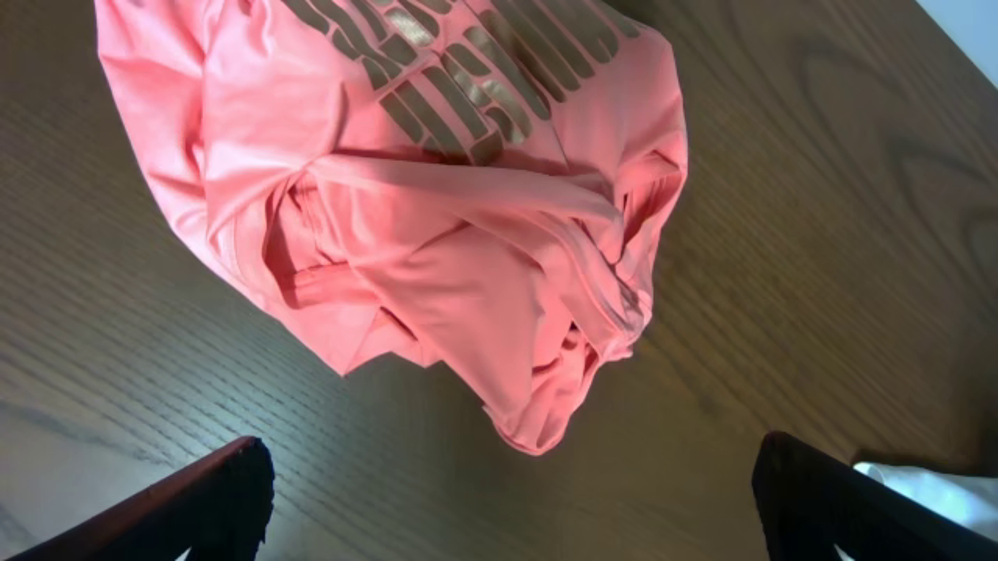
* **the pink shirt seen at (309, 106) lateral offset from the gripper axis:** left: 8.7 cm
* **distance camera to the pink shirt:** 22.7 cm
